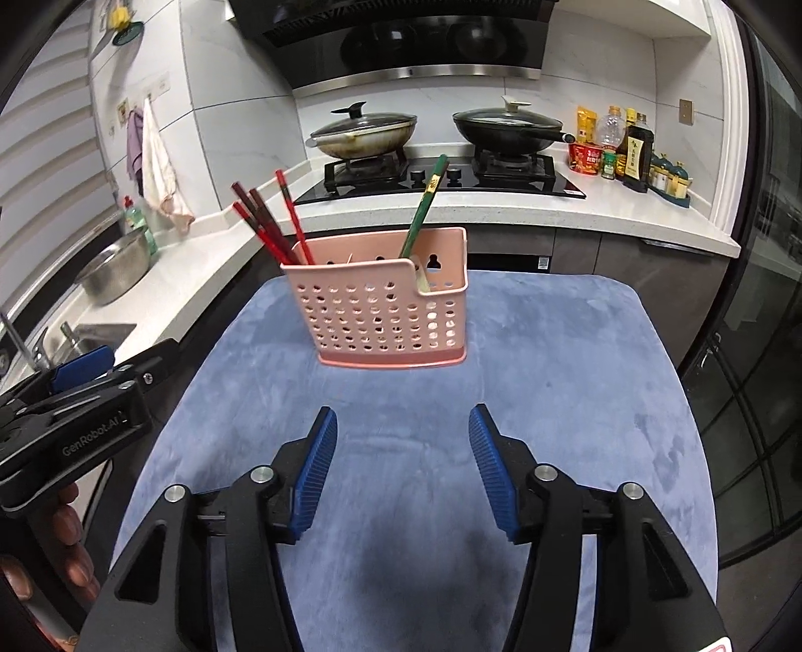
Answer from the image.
Input: Starting at the middle of the photo, does the path to the red chopstick at [263, 236] head towards or away from the right border?
Output: away from
Input: With the photo rotated by two full turns, is the green chopstick at [441, 164] to the right or left of the red chopstick at [263, 236]?
Output: right
